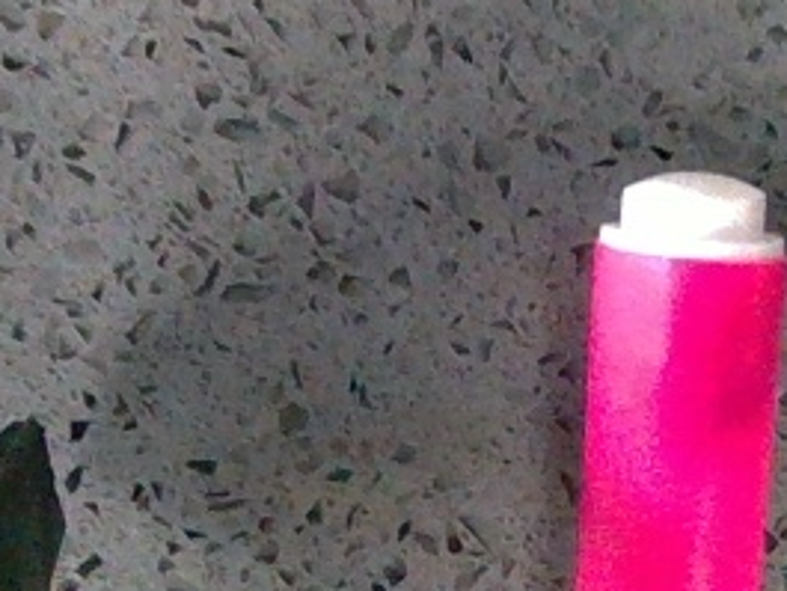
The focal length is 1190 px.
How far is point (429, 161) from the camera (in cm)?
10.3
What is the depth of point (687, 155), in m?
0.102
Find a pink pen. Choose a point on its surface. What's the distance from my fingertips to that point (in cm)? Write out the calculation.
Where the fingertips would meet: pixel (516, 464), depth ≈ 10.0 cm
Pink pen: pixel (690, 271), depth ≈ 9.0 cm
Ahead = object depth − fingertip depth = 9.0 − 10.0 = -1.0 cm
Right of the fingertips ≈ 1.3 cm
Down from the fingertips ≈ -1.7 cm
Straight-line distance = √(ahead² + right² + down²) = √((-1.0)² + 1.3² + (-1.7)²) = 2.4 cm
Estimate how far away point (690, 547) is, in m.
0.092
